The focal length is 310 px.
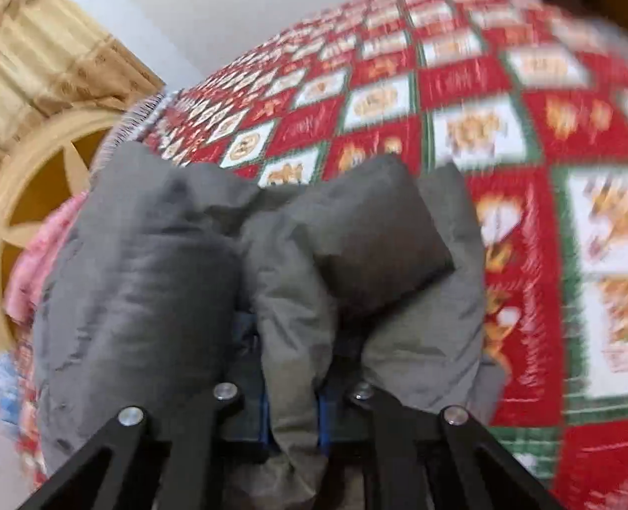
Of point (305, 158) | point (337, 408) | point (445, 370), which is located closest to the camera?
point (337, 408)

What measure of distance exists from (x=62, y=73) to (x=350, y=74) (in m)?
1.815

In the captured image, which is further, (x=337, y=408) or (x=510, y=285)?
(x=510, y=285)

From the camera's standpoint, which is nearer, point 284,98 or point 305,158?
point 305,158

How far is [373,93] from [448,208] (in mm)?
220

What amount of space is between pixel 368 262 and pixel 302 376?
48 millimetres

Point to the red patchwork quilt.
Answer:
(545,140)

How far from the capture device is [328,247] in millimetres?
106

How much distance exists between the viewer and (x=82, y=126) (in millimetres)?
1223

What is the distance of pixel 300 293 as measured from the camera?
3.91 inches

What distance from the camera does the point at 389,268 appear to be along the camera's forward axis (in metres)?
0.114

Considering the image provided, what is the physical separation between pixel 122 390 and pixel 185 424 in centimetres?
3.6

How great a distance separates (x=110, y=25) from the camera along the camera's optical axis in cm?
128.1

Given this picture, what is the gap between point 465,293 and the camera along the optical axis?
120 millimetres

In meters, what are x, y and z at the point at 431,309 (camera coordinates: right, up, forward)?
(0.050, -0.023, 0.120)

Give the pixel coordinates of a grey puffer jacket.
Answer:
(297,313)

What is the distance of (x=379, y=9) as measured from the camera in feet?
1.730

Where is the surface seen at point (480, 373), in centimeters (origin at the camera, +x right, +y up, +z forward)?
(6.9, -4.8, 10.5)

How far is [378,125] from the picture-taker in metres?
0.263
